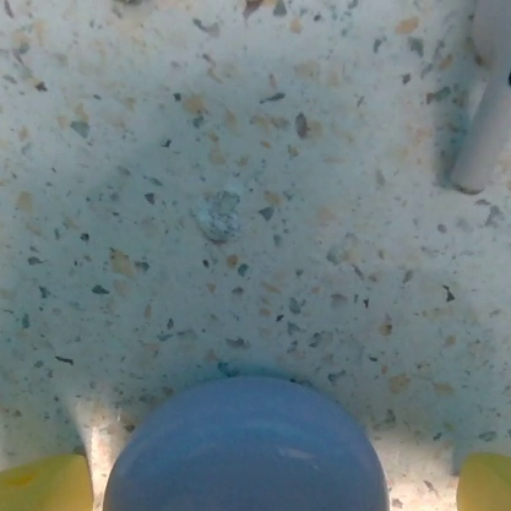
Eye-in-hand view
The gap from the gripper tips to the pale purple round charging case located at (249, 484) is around 20 millimeters.
